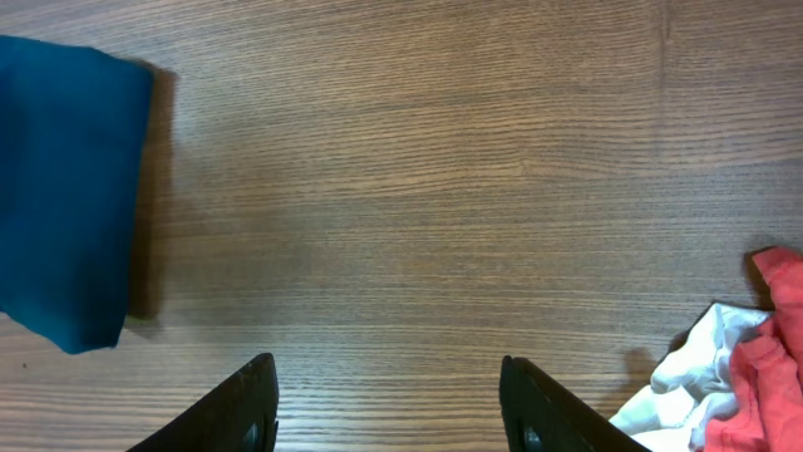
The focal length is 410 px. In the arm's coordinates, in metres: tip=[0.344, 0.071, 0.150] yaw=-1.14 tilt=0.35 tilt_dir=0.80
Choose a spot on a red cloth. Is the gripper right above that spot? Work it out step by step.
Red cloth: at (765, 427)
Going straight down, the gripper lands at: (432, 255)
Offset right in the picture ≈ 0.185 m
Offset up in the picture ≈ -0.086 m
Picture right, in the arm's axes = (cos(yaw), sin(yaw)) = (cos(-1.14), sin(-1.14)) = (0.418, -0.909)
Picture up, in the arm's axes = (-sin(yaw), cos(yaw)) = (0.909, 0.418)
Move = offset right · picture right + offset up · picture up = 0.185 · (0.418, -0.909) + (-0.086) · (0.909, 0.418) = (-0.001, -0.204) m
Goal = tip + move = (0.344, 0.071) + (-0.001, -0.204) = (0.343, -0.133) m
Length of the move = √((-0.001)² + (-0.204)²) = 0.204 m
Lined up (within 0.02 m)? 0.204 ≥ 0.02, so no
